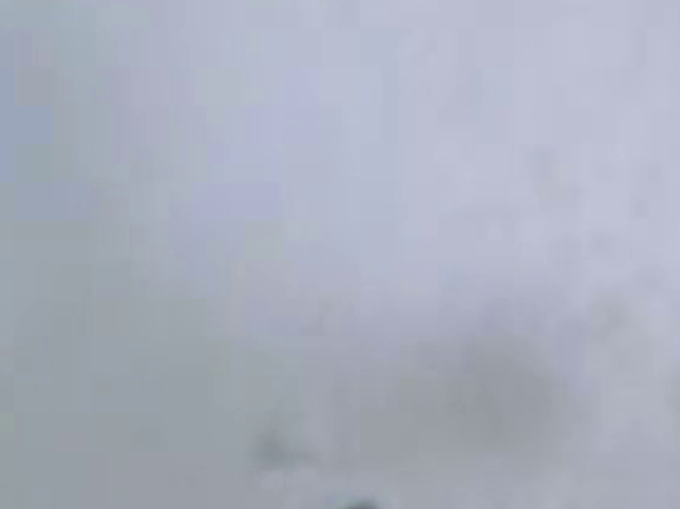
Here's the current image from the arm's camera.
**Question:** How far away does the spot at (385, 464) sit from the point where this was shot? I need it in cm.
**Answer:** 19.4

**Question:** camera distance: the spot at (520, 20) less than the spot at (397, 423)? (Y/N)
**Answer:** N

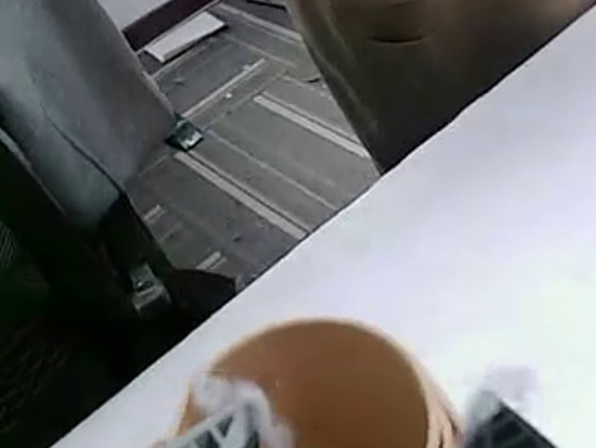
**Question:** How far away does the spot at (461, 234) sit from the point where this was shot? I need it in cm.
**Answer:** 49.4

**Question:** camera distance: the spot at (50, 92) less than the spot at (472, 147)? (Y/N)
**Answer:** N

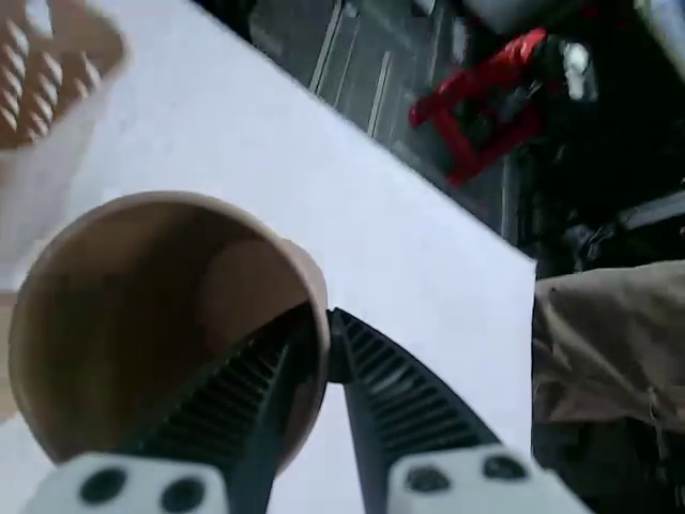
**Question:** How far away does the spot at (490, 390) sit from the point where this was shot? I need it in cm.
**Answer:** 49.2

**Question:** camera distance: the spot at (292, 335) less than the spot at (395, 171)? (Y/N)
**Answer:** Y

